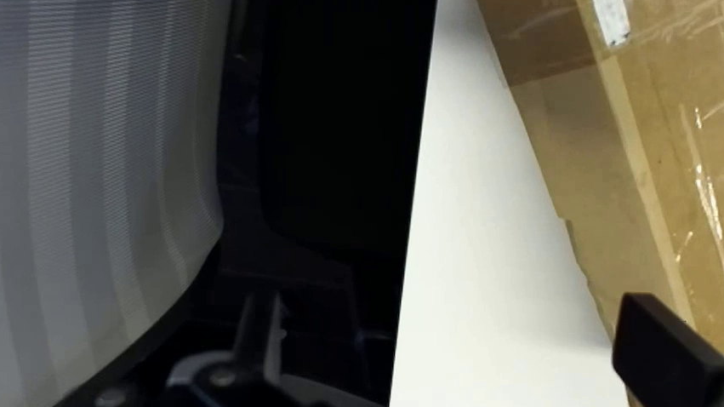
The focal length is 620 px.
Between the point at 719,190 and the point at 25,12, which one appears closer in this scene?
the point at 719,190

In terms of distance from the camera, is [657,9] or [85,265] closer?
[657,9]

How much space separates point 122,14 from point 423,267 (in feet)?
0.823

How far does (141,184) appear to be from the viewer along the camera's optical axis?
468 mm

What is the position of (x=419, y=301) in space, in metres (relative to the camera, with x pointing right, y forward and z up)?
(0.038, 0.416, -0.066)

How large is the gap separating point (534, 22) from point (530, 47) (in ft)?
0.034

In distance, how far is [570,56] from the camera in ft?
0.829

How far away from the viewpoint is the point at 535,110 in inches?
10.89

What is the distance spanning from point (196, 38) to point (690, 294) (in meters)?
0.393

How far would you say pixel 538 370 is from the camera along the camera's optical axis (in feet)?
1.381

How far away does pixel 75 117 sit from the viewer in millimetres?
389

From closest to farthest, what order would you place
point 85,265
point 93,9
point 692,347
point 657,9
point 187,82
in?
1. point 692,347
2. point 657,9
3. point 93,9
4. point 85,265
5. point 187,82

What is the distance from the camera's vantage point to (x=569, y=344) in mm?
412

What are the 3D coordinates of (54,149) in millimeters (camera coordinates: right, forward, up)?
(-192, 383, 34)

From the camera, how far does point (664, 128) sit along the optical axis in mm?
260

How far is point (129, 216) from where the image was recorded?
0.464m

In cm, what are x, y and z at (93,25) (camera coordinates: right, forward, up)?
(-16.3, 37.9, 10.7)

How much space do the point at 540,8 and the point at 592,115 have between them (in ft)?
0.153

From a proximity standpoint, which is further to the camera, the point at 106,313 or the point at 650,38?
the point at 106,313

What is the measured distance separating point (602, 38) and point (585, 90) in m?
0.020

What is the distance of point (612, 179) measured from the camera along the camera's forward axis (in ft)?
0.873

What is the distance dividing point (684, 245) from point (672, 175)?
1.24 inches

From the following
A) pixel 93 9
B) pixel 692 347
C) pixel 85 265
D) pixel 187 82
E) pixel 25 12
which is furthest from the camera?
pixel 187 82
